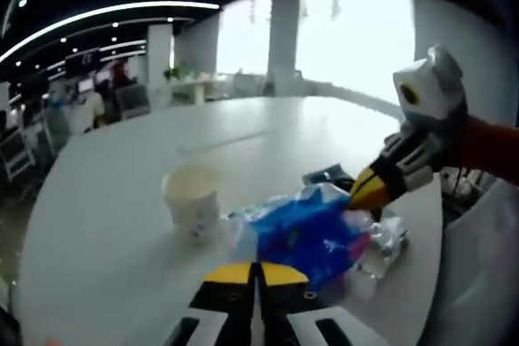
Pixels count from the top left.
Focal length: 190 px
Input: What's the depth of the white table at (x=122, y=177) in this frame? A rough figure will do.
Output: Roughly 35 cm from the viewpoint.
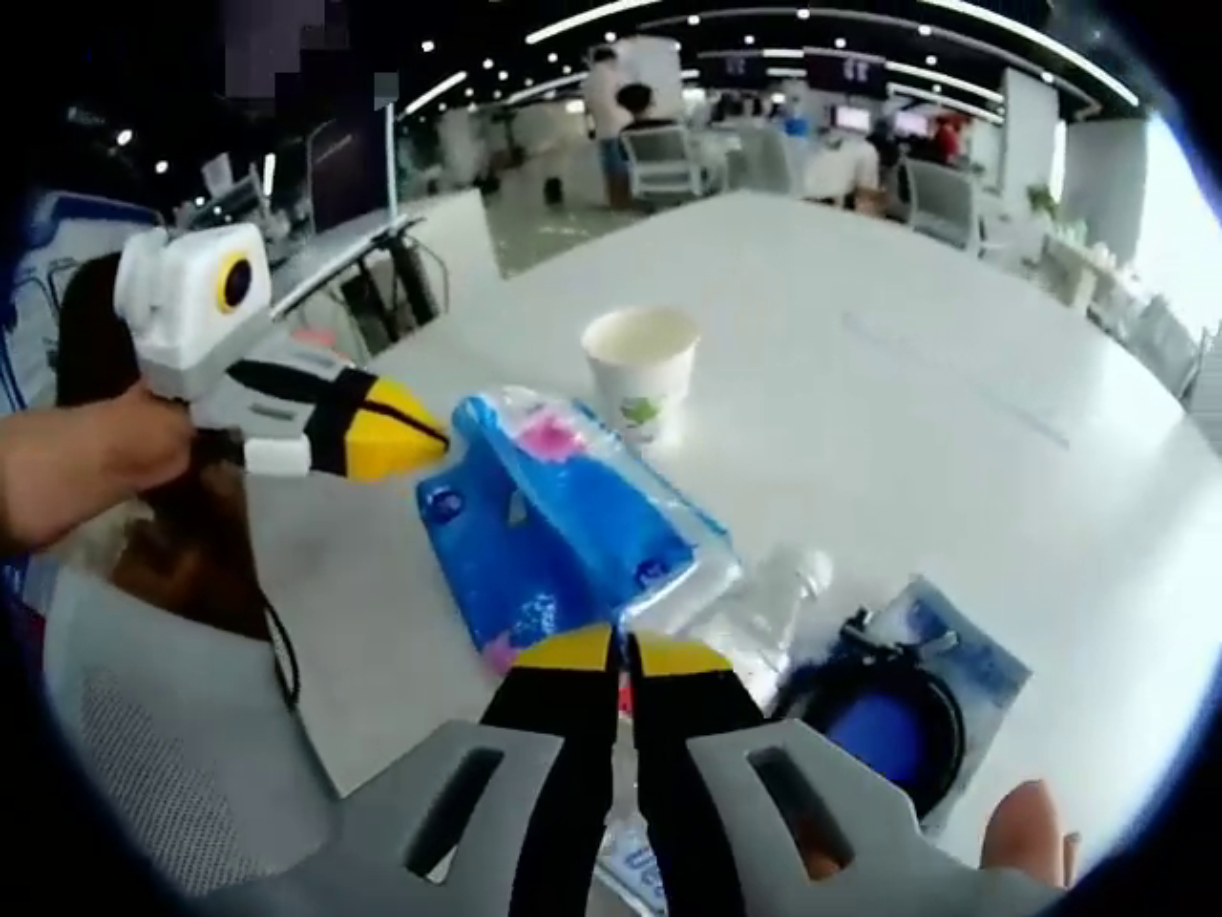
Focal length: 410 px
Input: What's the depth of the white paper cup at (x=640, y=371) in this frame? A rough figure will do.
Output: Roughly 22 cm from the viewpoint.
